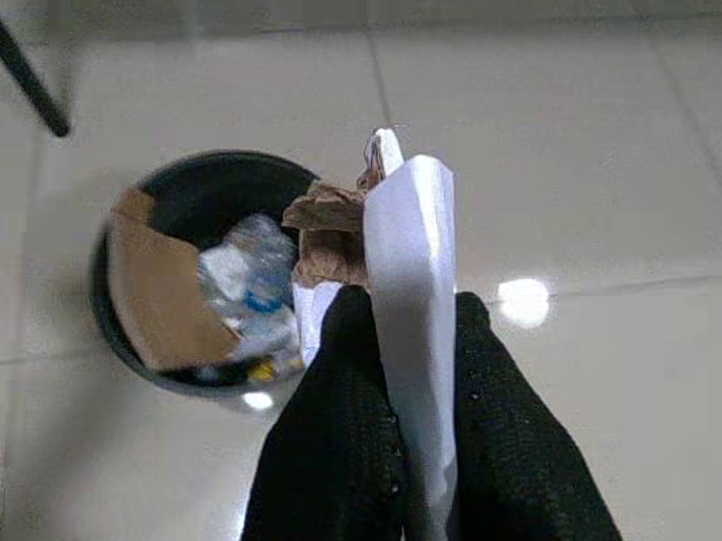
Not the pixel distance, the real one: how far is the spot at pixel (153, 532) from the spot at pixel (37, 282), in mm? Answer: 364
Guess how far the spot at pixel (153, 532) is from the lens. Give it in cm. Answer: 63
